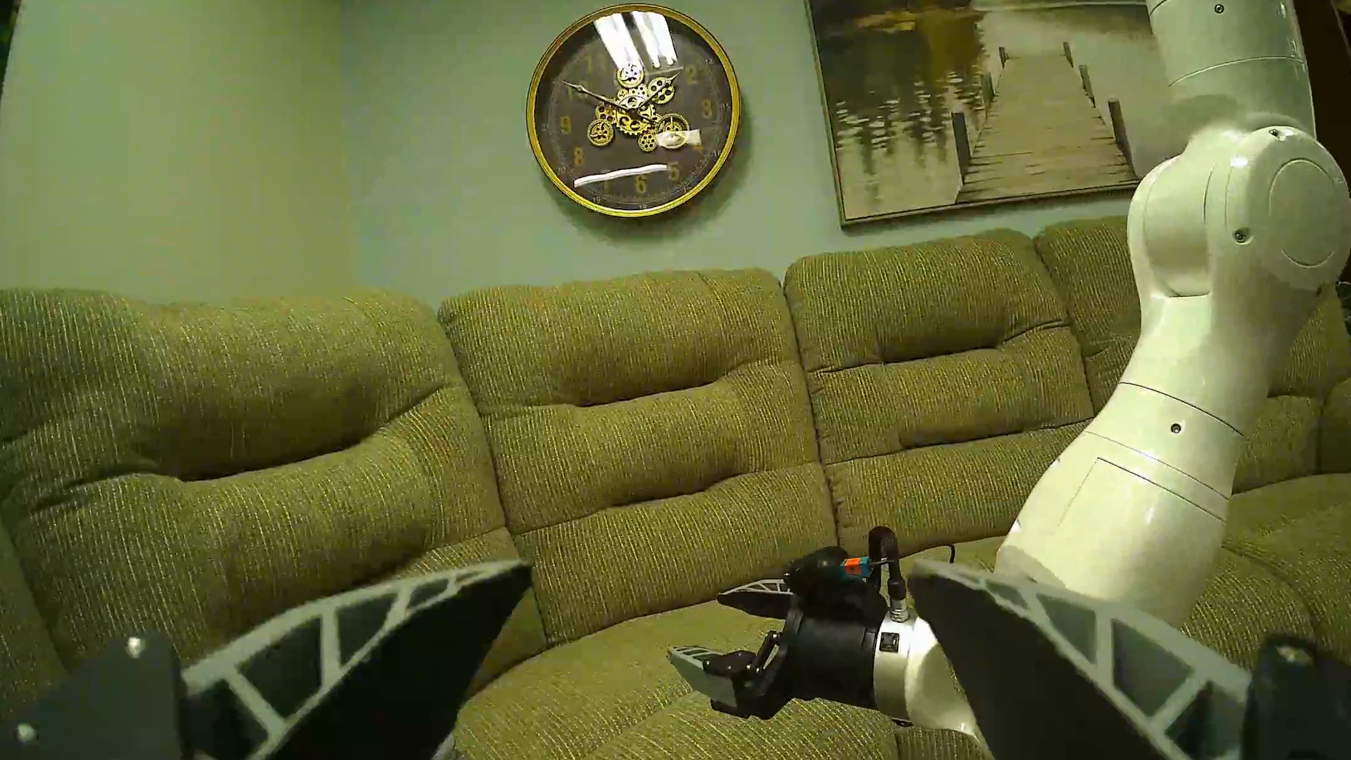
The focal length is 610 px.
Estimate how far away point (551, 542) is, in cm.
105.5
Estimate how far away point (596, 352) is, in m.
1.177
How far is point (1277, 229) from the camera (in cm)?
27.9
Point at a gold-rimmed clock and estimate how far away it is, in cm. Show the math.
Location: (631, 92)
Endpoints: (526, 110), (739, 110)
Span in the image = 739 - 526 = 213 px
Actual span ≈ 59.4 cm
Distance = focal length × actual span / span in the image = 610 × 59.4 / 213 = 170.1 cm
